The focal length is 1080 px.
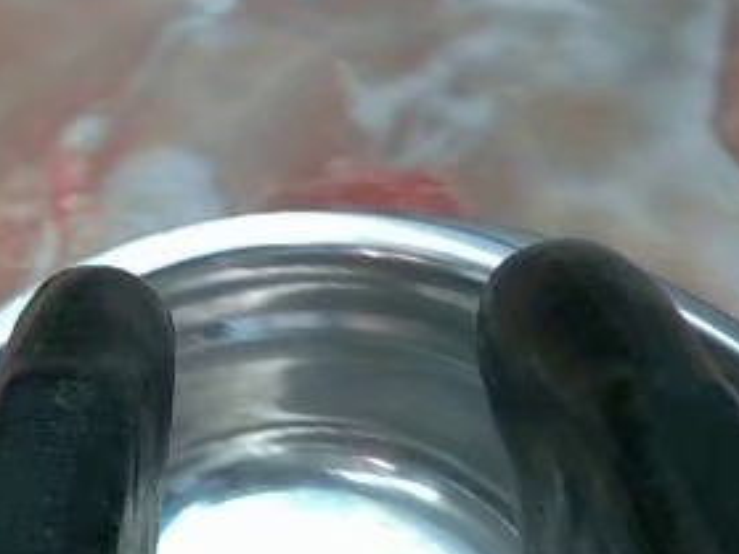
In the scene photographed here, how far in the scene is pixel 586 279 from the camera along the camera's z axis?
94 mm

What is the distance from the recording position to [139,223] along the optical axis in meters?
0.255

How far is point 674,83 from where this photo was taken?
0.918 ft

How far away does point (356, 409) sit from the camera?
0.203 meters

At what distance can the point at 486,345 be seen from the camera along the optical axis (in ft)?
0.335

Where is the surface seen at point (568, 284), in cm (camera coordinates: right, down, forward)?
(1.7, 0.1, 9.4)

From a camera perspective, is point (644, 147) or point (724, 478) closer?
point (724, 478)

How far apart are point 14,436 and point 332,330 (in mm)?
133

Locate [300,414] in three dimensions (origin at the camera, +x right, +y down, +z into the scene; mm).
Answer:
(-13, 26, 202)

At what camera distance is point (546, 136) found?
0.269m

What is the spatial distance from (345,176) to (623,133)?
6.9 cm

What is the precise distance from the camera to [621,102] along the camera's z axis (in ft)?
0.906

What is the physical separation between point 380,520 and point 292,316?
41mm

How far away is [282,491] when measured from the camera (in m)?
0.201

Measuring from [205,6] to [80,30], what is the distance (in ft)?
0.120

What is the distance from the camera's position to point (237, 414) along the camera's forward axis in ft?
0.658

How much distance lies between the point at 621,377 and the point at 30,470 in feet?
0.135

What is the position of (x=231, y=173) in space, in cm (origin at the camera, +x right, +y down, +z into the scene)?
(-3.5, -2.6, 26.4)
